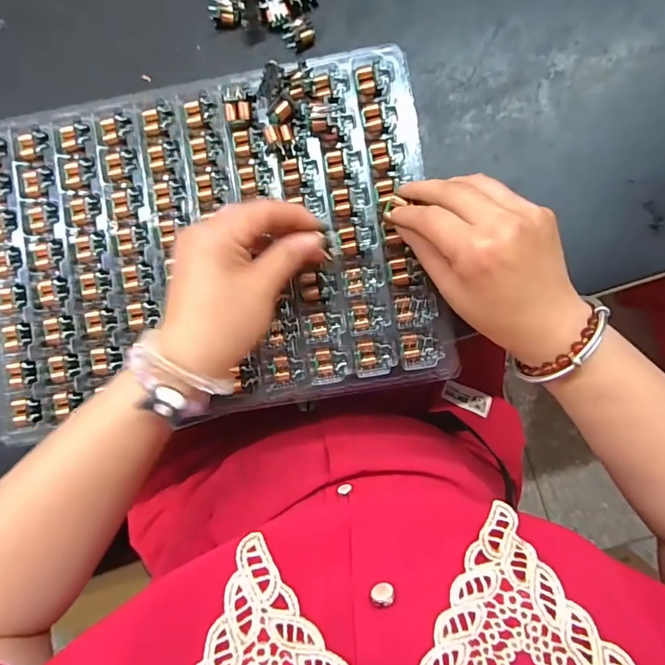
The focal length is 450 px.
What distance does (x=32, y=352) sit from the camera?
33.0 centimetres

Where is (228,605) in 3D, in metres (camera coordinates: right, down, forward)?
(-0.045, 0.118, 0.203)

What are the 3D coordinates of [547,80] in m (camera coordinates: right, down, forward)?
(0.164, -0.193, 0.334)

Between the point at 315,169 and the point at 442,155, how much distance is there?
0.100 metres

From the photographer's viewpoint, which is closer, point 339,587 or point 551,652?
point 551,652

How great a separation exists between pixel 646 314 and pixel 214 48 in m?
0.944

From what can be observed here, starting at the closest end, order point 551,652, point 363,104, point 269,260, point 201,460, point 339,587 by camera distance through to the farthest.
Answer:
point 551,652
point 339,587
point 269,260
point 363,104
point 201,460

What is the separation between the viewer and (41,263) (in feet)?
1.091

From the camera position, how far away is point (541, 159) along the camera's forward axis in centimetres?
33.4

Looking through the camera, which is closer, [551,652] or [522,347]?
[551,652]

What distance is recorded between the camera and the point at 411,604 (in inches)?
8.33

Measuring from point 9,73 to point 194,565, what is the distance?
0.406 meters

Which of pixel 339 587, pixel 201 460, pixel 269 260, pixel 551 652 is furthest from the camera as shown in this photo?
pixel 201 460

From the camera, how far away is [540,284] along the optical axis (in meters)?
0.244

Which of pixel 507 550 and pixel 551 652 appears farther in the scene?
pixel 507 550

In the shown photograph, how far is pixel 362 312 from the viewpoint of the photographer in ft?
1.083

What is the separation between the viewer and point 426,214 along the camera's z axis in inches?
10.30

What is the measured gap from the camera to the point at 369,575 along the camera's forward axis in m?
0.220

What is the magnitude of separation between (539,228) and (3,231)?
1.210 ft

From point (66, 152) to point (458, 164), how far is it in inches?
11.59

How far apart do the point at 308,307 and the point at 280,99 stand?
144 millimetres

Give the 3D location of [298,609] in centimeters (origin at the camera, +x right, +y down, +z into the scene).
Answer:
(-1.5, 12.3, 20.7)

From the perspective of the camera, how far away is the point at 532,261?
24.1cm
